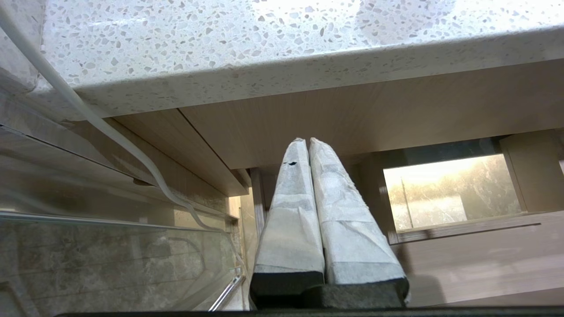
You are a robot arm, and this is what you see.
distance camera point (x=43, y=25)
I need it in inches. Round it. Tell me briefly.
About 8 inches from the camera.
What is the Euclidean distance between the point at (x=453, y=197) and point (x=43, y=25)? I need it in inches. Round it. Tell me briefly.
Best guess: 44 inches.
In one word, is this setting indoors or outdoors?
Indoors
In this picture, how far from the camera is the point at (x=453, y=197)? I need it in inches. Round it. Tell me briefly.
It's about 38 inches away.
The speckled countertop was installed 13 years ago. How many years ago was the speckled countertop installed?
13 years ago
Guess how far point (x=115, y=104) is from the lens. I need it in inches. Round it. Tell me briefly.
8 inches or so.
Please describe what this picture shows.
Two gripper fingers wrapped in white material extend beneath a pale speckled countertop, in front of light wooden cabinetry, with a white cable hanging at the left.
